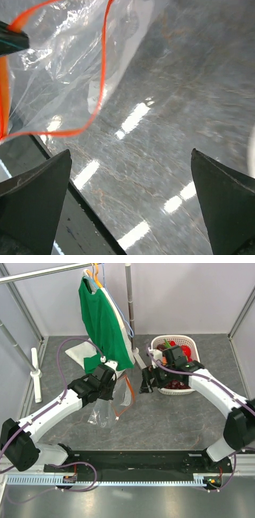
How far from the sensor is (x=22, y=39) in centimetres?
20.1

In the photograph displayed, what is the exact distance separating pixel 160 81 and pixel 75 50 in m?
0.162

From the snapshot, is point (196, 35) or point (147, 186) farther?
point (147, 186)

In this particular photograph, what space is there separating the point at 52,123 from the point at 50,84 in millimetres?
74

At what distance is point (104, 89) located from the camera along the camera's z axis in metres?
0.342

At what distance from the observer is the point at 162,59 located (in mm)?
292

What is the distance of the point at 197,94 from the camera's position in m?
0.275

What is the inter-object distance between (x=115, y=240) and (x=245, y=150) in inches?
10.48

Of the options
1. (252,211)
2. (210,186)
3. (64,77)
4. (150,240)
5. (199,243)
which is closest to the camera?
(252,211)

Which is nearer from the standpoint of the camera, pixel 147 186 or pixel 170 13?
pixel 170 13

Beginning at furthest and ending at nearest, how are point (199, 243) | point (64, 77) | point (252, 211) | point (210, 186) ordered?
point (64, 77) → point (199, 243) → point (210, 186) → point (252, 211)

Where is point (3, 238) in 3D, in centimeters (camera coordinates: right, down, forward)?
(-4.3, 3.9, 7.4)

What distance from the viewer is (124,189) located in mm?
346

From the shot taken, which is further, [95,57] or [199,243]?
[95,57]

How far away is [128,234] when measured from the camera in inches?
13.93

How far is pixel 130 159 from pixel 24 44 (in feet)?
0.693

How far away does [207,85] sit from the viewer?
268 millimetres

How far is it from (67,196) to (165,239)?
19.9cm

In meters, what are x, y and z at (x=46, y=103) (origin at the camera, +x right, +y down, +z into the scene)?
(-0.154, -0.045, 0.406)

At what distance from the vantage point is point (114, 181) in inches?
13.94

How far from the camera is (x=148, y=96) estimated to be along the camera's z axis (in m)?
0.308

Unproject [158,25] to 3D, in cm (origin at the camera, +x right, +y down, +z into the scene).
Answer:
(4.2, -14.1, 28.8)

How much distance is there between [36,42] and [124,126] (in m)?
0.237
